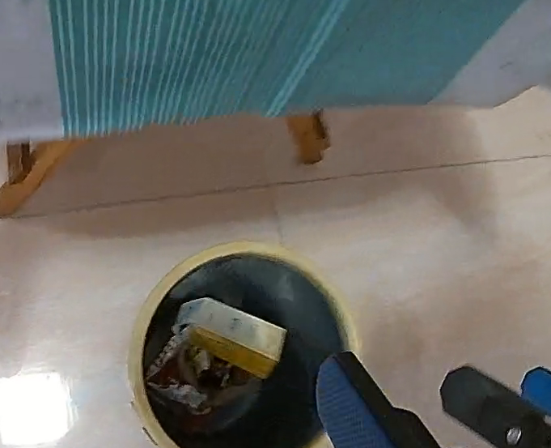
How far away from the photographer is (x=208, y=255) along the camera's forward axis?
471mm

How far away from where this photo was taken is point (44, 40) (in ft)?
0.526

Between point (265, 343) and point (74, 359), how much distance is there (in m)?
0.262

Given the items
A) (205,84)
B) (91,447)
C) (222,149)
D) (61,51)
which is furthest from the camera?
(222,149)

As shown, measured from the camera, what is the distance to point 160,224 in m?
0.723

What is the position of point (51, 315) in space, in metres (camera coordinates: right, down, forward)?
(-0.304, 0.129, 0.628)

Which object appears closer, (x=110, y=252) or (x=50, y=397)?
(x=50, y=397)

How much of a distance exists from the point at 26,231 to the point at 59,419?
0.275 meters

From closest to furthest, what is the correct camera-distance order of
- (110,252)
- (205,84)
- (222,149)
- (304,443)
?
1. (205,84)
2. (304,443)
3. (110,252)
4. (222,149)

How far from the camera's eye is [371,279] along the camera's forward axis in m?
0.818

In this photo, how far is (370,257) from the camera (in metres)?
0.830

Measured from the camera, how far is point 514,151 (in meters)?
1.056

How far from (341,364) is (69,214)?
0.649 meters

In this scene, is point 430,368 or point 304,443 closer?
point 304,443

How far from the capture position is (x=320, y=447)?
461mm

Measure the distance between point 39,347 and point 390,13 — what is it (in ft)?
1.996

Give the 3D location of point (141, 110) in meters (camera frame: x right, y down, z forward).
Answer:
(-0.063, -0.056, 0.232)

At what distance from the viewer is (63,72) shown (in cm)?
18.2

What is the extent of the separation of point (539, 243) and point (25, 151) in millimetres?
1016

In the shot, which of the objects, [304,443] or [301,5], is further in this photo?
[304,443]

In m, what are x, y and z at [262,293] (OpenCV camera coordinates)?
(-0.015, 0.085, 0.611)

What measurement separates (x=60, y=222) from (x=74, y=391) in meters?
0.246

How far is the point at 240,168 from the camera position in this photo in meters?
0.795
